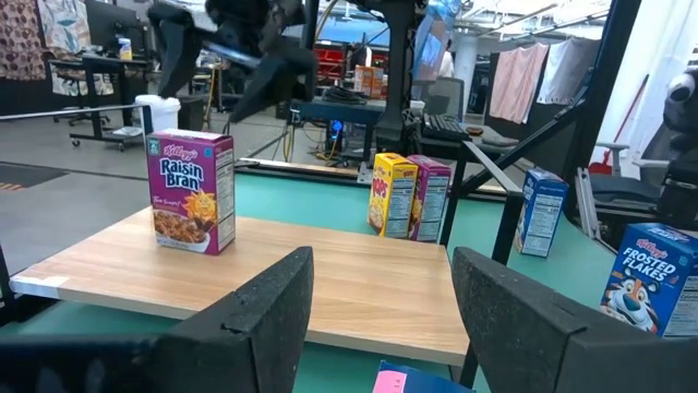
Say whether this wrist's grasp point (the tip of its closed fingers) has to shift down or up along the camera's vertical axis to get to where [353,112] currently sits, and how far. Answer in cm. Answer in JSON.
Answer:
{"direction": "up", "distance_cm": 19.1}

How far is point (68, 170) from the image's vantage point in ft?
8.494

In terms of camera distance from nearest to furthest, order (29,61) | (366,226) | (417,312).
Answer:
1. (417,312)
2. (366,226)
3. (29,61)

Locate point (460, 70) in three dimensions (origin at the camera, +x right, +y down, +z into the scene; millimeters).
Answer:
(961, -1151, 3110)

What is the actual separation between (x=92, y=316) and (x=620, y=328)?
1.362ft

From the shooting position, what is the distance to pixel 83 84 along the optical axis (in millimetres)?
3162

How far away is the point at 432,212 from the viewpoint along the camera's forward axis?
0.510m

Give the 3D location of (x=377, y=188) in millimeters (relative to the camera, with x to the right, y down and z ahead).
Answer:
(39, -19, 536)

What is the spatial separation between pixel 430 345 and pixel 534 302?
22.0 cm

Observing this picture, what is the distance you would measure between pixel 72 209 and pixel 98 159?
96.5 centimetres

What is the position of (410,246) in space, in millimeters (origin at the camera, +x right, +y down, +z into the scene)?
(73, 56, 439)

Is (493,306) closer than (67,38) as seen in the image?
Yes

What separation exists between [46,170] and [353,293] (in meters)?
3.171

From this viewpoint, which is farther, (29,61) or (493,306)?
(29,61)

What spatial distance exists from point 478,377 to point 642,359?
0.285m

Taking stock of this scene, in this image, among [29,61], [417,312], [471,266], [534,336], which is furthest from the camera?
[29,61]

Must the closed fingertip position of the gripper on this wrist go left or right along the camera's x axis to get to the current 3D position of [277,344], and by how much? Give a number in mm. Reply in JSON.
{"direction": "left", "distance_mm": 25}

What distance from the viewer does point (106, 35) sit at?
3131 mm

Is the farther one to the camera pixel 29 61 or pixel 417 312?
pixel 29 61

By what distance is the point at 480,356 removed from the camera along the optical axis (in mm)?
88

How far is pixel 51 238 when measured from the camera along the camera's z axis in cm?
177.3

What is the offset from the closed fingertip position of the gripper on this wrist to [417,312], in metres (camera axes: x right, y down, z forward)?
(0.046, 0.078, 0.197)

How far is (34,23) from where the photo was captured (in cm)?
295.9

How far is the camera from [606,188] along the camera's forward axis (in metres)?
0.746

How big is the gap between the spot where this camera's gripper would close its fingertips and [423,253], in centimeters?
32.4

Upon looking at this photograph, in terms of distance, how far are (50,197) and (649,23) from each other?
187.35 inches

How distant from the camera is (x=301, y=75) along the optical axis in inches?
14.68
